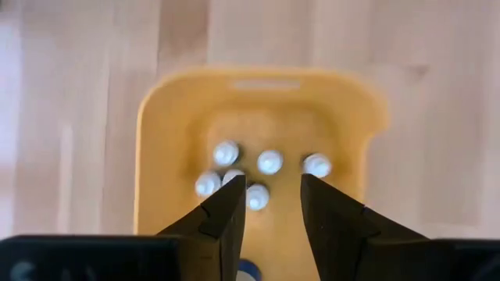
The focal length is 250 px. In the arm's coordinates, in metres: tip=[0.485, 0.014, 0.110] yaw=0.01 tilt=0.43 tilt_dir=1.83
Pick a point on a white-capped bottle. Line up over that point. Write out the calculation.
White-capped bottle: pixel (316, 165)
Where the gripper would land: (279, 174)
Gap right in the image ≈ 0.027 m
Gap up in the image ≈ 0.009 m
Image right, in the arm's axes = (cos(yaw), sin(yaw)) = (cos(0.01), sin(0.01)) = (1.000, 0.010)
Image up, in the arm's axes = (-sin(yaw), cos(yaw)) = (-0.010, 1.000)
Move = gap right * image right + gap up * image up = 0.027 * (1.000, 0.010) + 0.009 * (-0.010, 1.000) = (0.027, 0.009) m
Target = tip + move = (0.485, 0.014) + (0.027, 0.009) = (0.512, 0.023) m
Length of the move = sqrt(0.027^2 + 0.009^2) = 0.028 m
Lined up before moving (within 0.02 m)? 0.028 >= 0.02, so no
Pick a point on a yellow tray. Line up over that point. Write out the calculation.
Yellow tray: pixel (301, 112)
Where the gripper would land: (279, 174)
Gap right in the image ≈ 0.020 m
Gap up in the image ≈ 0.052 m
Image right, in the arm's axes = (cos(yaw), sin(yaw)) = (cos(0.01), sin(0.01)) = (1.000, 0.010)
Image up, in the arm's axes = (-sin(yaw), cos(yaw)) = (-0.010, 1.000)
Move = gap right * image right + gap up * image up = 0.020 * (1.000, 0.010) + 0.052 * (-0.010, 1.000) = (0.019, 0.052) m
Target = tip + move = (0.485, 0.014) + (0.019, 0.052) = (0.504, 0.066) m
Length of the move = sqrt(0.019^2 + 0.052^2) = 0.055 m
Lined up before moving (within 0.02 m)? 0.055 >= 0.02, so no
